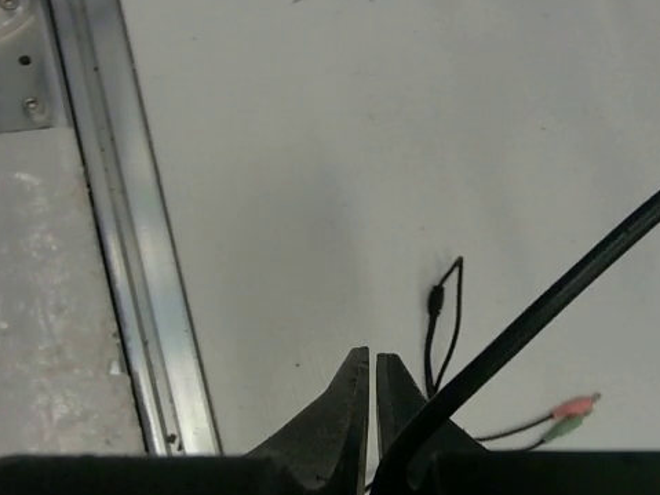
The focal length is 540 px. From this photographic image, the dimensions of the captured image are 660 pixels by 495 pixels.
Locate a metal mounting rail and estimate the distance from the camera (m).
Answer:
(135, 246), 0.331 m

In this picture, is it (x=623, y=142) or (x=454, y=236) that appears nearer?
(x=454, y=236)

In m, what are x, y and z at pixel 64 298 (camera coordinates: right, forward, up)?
(-0.147, 0.311, -0.029)

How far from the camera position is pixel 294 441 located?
8.3 cm

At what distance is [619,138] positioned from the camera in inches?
17.16

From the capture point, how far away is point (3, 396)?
0.294 meters

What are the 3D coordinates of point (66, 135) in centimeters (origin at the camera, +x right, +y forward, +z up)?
(-15.1, 32.9, 6.4)

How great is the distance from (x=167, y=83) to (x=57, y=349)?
0.173m

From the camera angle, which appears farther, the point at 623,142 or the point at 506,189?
the point at 623,142

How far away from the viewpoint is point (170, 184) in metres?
0.343

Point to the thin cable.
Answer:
(436, 301)

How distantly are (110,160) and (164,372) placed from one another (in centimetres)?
13.1

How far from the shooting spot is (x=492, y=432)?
1.177ft

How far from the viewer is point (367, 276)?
0.361 meters

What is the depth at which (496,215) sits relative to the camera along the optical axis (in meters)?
0.393

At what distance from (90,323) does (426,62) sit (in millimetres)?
288

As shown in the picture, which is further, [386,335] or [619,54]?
[619,54]

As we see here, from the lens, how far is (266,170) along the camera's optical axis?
14.15 inches

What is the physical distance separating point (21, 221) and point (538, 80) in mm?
374
